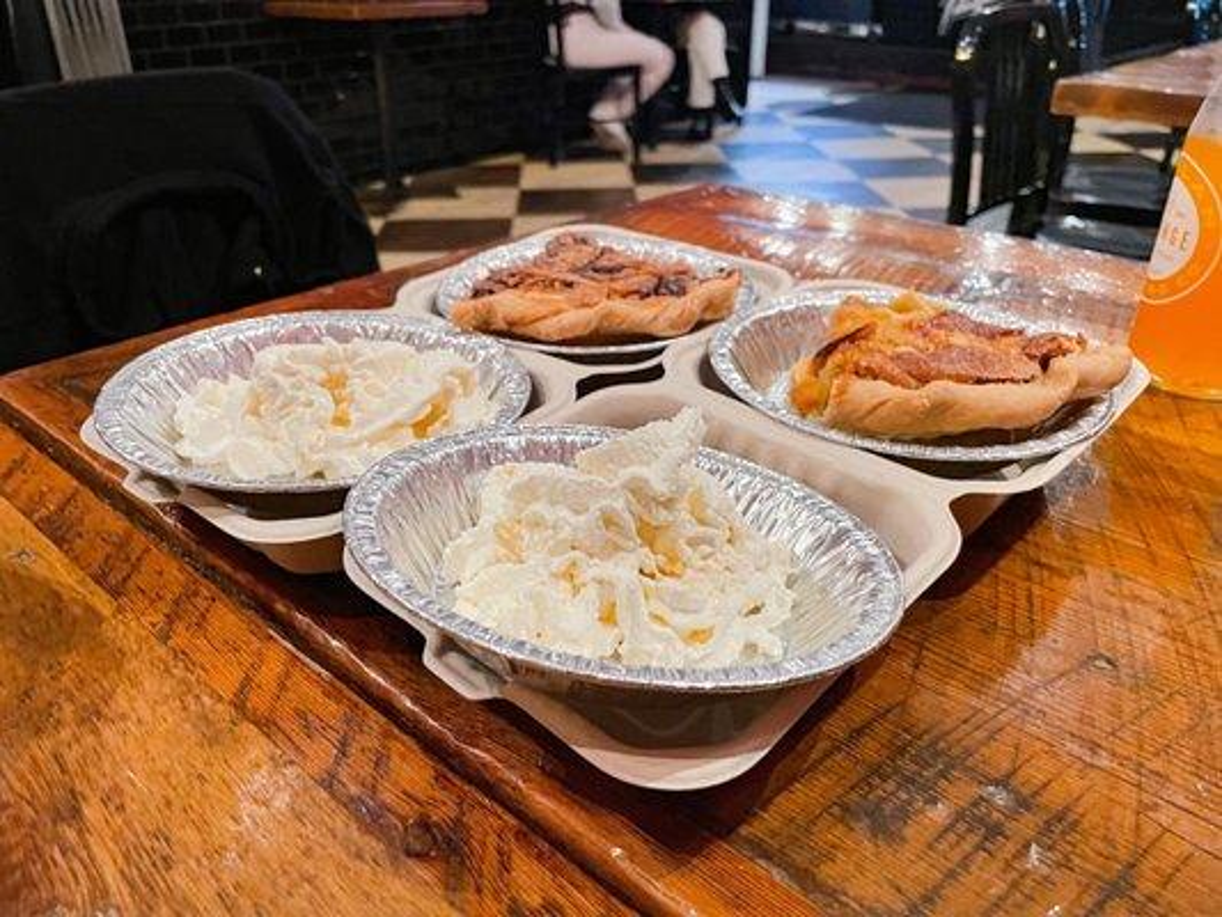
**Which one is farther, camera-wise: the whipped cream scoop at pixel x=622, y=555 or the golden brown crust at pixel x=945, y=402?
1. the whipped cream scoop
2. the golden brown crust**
2

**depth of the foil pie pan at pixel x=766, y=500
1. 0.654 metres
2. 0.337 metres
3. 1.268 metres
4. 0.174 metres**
2

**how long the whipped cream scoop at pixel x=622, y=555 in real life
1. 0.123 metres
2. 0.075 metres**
2

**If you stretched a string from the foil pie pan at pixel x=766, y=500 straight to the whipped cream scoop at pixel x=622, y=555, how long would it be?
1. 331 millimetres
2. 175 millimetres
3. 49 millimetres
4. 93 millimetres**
3

